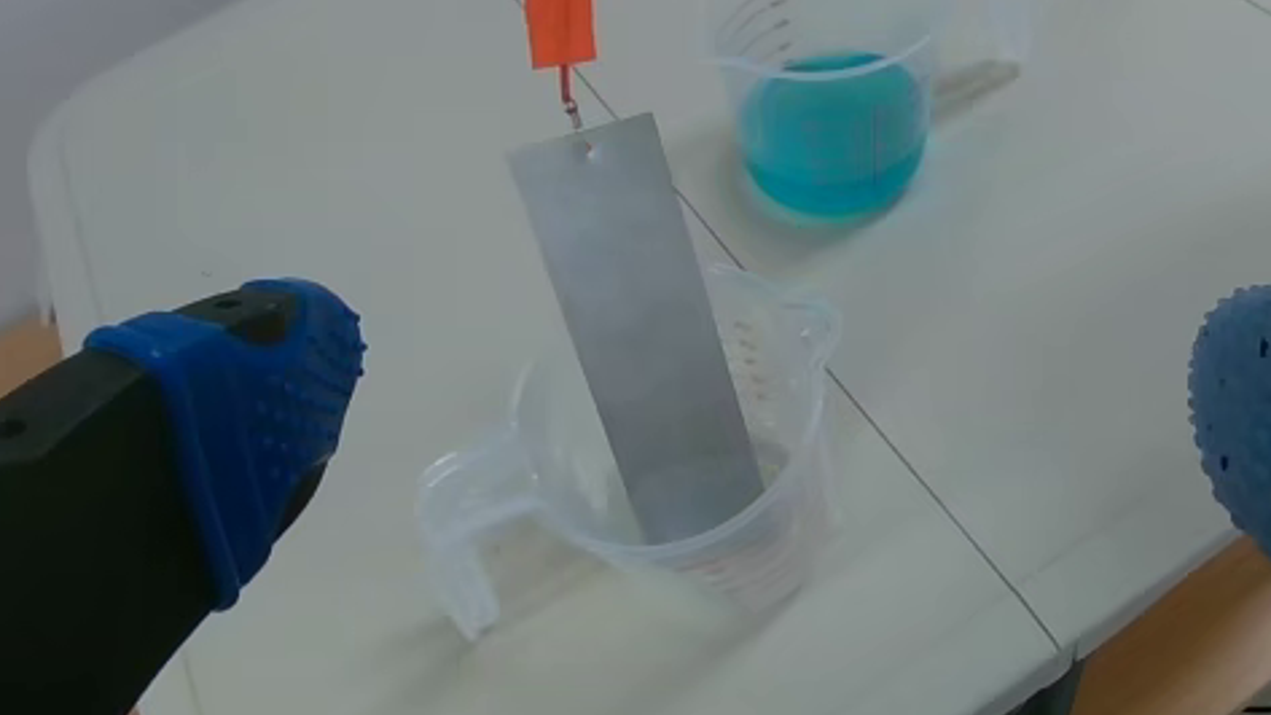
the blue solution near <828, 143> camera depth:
420 mm.
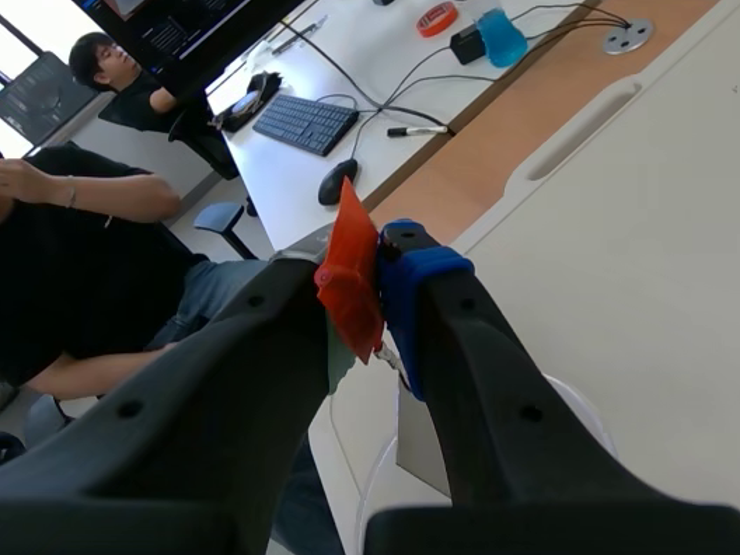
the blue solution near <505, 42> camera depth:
888 mm.
